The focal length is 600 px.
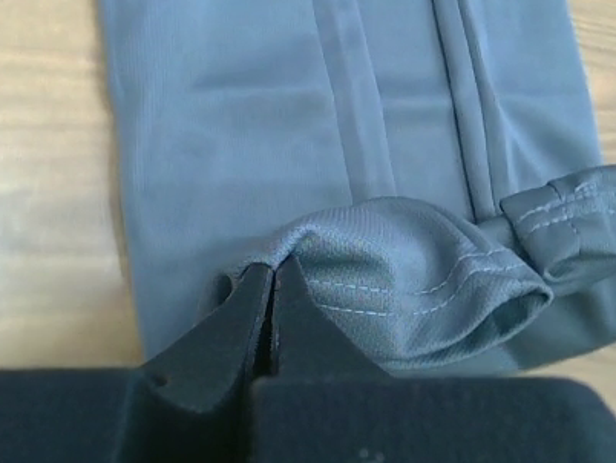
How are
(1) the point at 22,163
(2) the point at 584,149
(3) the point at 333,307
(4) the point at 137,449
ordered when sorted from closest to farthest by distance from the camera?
(4) the point at 137,449 < (3) the point at 333,307 < (1) the point at 22,163 < (2) the point at 584,149

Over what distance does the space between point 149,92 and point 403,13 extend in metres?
0.13

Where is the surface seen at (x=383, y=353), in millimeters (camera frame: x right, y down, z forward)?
(20, 32, 160)

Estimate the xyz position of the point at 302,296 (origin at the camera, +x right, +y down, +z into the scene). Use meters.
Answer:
(-0.001, 0.012, 0.115)

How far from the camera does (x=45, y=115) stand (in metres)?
0.19

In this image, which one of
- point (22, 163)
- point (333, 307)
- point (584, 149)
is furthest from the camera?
point (584, 149)

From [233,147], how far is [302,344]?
0.14 metres

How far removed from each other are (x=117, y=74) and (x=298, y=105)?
0.07 metres

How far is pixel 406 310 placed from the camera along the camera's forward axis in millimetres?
163

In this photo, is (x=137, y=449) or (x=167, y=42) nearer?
(x=137, y=449)

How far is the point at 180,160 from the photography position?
21.0cm

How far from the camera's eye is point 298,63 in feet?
0.78

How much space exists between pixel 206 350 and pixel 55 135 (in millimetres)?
133

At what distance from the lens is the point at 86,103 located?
19.8 centimetres

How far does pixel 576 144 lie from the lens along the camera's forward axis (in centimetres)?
30.5

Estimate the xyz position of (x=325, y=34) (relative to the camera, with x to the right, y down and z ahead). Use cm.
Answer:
(0.7, -8.2, 24.6)

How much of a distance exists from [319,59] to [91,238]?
0.12 metres

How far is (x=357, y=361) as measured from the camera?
0.279 feet

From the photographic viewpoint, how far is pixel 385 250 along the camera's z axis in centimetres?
16.2

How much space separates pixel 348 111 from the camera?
245 millimetres

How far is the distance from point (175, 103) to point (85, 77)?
0.104 feet

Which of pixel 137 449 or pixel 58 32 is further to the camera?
pixel 58 32

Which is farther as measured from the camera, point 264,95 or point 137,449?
point 264,95
